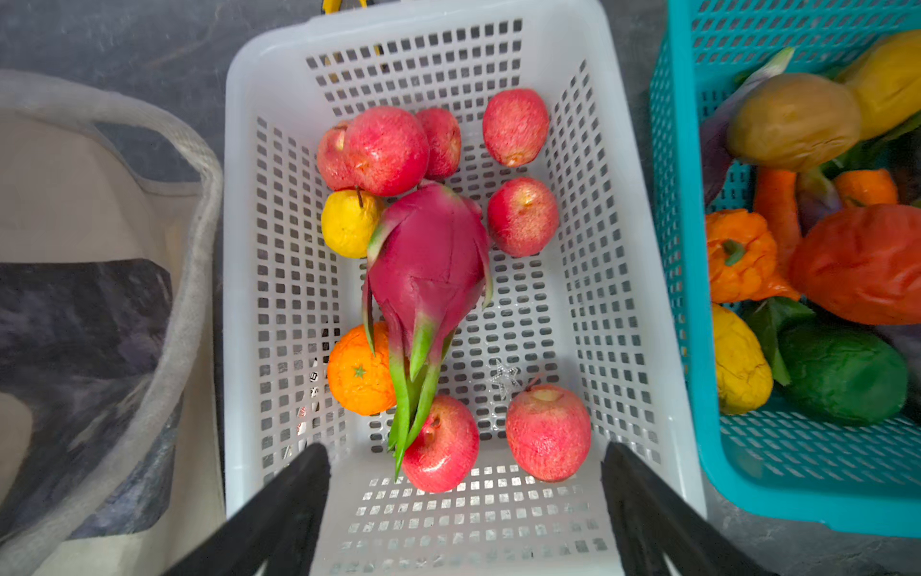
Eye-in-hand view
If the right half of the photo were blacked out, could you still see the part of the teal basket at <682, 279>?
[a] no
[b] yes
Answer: a
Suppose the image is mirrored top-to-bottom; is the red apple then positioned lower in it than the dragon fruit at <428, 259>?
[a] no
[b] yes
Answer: a
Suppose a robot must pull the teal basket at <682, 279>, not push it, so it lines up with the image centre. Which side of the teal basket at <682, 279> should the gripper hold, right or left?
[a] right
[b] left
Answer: b
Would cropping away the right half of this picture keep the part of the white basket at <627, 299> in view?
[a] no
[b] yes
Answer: a
